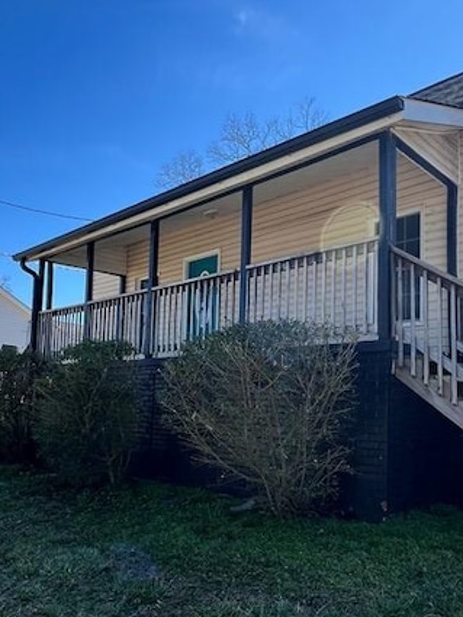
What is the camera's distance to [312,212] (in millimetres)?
9435

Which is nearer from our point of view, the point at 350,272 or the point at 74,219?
the point at 350,272

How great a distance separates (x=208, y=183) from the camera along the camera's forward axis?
809 centimetres

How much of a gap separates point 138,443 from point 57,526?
7.09ft

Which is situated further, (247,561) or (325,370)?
(325,370)

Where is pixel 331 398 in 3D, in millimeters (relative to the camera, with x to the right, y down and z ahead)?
(1020, 915, 5315)

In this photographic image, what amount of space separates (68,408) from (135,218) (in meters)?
3.87

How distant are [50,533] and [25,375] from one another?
4.21 metres

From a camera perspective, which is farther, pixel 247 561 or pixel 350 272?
pixel 350 272

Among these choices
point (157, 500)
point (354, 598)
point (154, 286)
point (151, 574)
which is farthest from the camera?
point (154, 286)

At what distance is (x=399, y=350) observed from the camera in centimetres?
555

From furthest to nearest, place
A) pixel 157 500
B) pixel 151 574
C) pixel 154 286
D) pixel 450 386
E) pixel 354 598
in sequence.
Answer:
pixel 154 286 > pixel 157 500 > pixel 450 386 > pixel 151 574 > pixel 354 598

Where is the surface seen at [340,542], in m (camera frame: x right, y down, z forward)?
(0.99, 2.11, 4.61)

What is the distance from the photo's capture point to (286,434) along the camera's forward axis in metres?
5.22

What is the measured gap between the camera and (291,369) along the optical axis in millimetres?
5272

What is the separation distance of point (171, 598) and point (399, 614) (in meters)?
1.60

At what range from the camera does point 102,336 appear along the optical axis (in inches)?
386

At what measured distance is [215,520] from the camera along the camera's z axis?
17.9 ft

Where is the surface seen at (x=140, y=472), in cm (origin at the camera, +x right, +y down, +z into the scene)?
(-136, 248, 801)

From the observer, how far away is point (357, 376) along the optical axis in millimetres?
5617

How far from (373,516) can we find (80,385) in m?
3.93

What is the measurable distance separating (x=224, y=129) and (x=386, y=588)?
22.4 metres

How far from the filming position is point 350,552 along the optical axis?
14.3 ft
